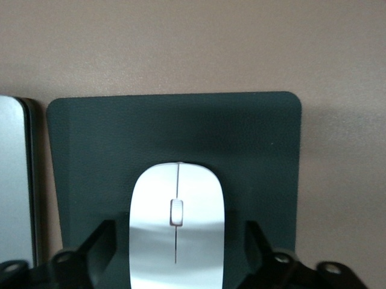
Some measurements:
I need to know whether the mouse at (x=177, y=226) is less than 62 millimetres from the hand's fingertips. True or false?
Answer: True
